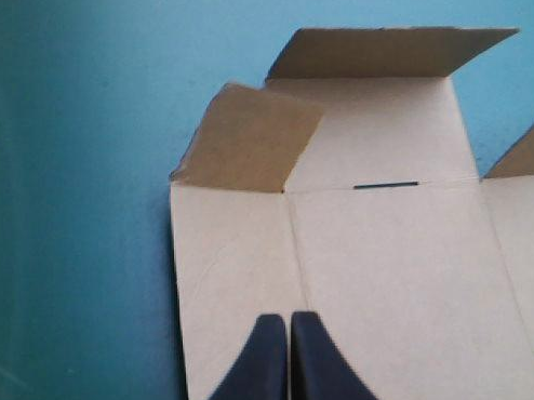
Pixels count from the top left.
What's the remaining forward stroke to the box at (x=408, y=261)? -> about 29.0 cm
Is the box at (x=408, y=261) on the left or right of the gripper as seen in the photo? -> right
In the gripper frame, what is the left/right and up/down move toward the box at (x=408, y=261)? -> right: 10.2 cm, down: 11.9 cm
